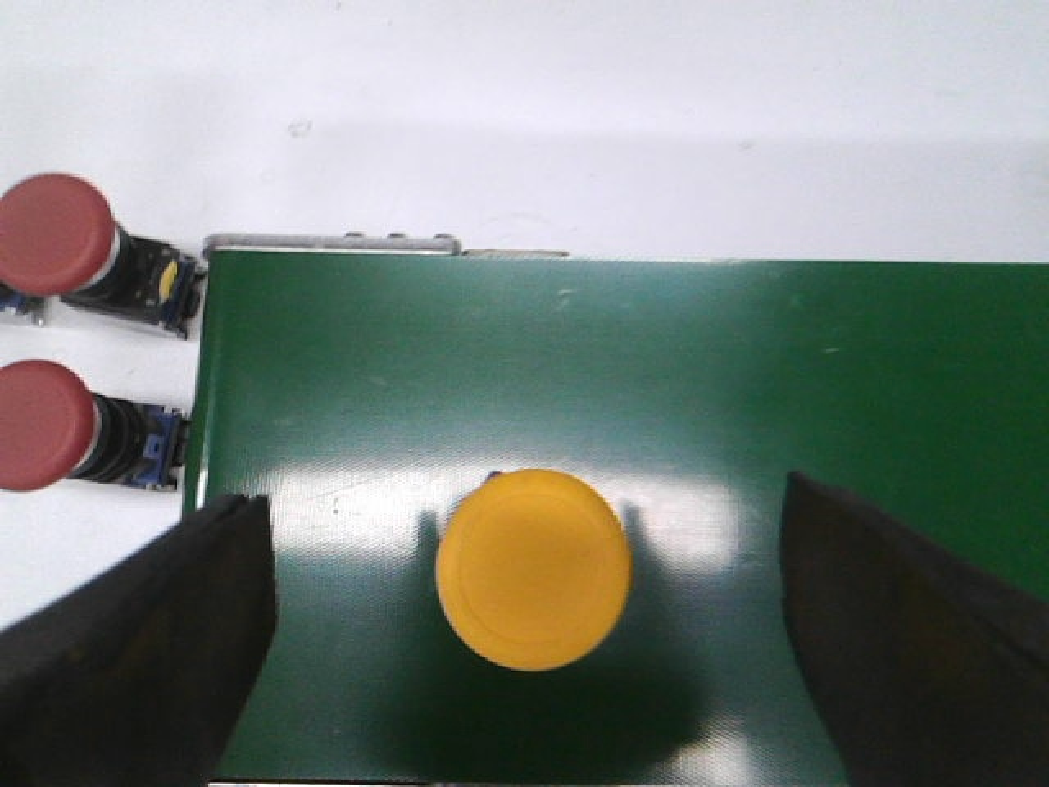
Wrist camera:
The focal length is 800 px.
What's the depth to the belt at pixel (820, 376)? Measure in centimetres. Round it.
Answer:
~24 cm
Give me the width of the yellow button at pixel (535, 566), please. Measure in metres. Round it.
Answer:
~0.04 m
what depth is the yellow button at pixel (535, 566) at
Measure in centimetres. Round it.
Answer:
~15 cm
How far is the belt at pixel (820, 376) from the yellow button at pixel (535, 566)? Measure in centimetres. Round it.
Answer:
~13 cm
